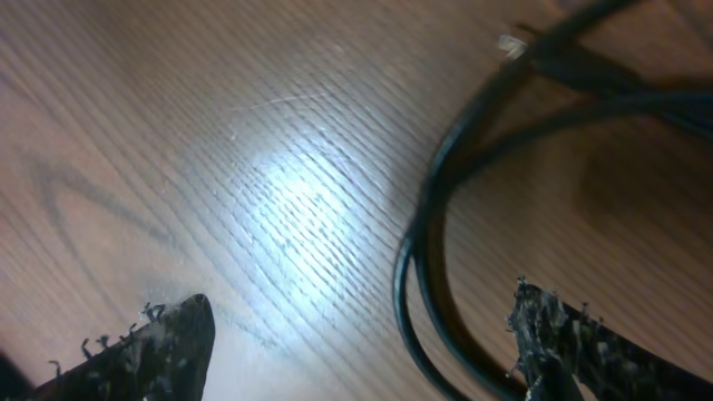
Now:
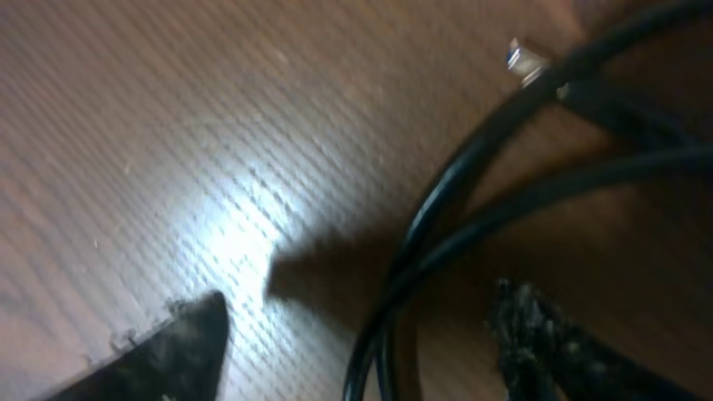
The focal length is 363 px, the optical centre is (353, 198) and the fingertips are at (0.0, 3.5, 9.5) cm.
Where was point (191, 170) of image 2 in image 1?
[277, 136]
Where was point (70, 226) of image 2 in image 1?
[196, 181]
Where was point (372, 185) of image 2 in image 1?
[408, 138]
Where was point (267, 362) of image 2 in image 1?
[340, 271]
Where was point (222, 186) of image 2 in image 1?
[301, 145]
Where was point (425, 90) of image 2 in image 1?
[444, 66]
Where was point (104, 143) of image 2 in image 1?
[215, 120]
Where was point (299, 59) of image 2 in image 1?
[351, 49]
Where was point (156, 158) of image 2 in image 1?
[252, 128]
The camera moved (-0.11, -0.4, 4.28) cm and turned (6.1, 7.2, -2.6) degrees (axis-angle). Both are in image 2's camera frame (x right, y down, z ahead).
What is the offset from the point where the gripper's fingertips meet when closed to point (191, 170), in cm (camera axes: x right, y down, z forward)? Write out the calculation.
Same point in image 1: (277, 136)
Lens distortion: small
Without the rotation = (277, 136) rotated by (-6.1, -7.2, 2.6) degrees = (231, 169)
Shift in x = 231 - 191 = 40 px
Pixels from centre = 231 - 353 = -122 px
Depth = (focal length · move right - pixels from centre · move ahead) / shift = (363 · (-0.11) - (-122) · 4.28) / 40 = (-39.93 - (-522.16)) / 40 = 482.23 / 40 = 12.1 cm
Right of the camera = (x - centre x) · depth / focal length = (191 - 353) · 12.1 / 363 = -5.4 cm
Down from the camera = (y - centre y) · depth / focal length = (170 - 198) · 12.1 / 363 = -0.9 cm
Offset = (right, down, depth) - fingertips = (-5.4, -0.9, 12.1) - (0.0, 3.5, 9.5) = (-5.4, -4.4, 2.6) cm
Would closing now pinch that exact spot? no
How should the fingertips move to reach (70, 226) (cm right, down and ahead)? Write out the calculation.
Same point in image 1: (196, 181)
Lens distortion: small
Without the rotation = (196, 181) rotated by (-6.1, -7.2, 2.6) degrees = (139, 211)
Shift in x = 139 - 70 = 69 px
Pixels from centre = 139 - 353 = -214 px
Depth = (focal length · move right - pixels from centre · move ahead) / shift = (363 · (-0.11) - (-214) · 4.28) / 69 = (-39.93 - (-915.92)) / 69 = 875.99 / 69 = 12.7 cm
Right of the camera = (x - centre x) · depth / focal length = (70 - 353) · 12.7 / 363 = -9.9 cm
Down from the camera = (y - centre y) · depth / focal length = (226 - 198) · 12.7 / 363 = 1.0 cm
Offset = (right, down, depth) - fingertips = (-9.9, 1.0, 12.7) - (0.0, 3.5, 9.5) = (-9.9, -2.5, 3.2) cm
Would closing now pinch that exact spot? no
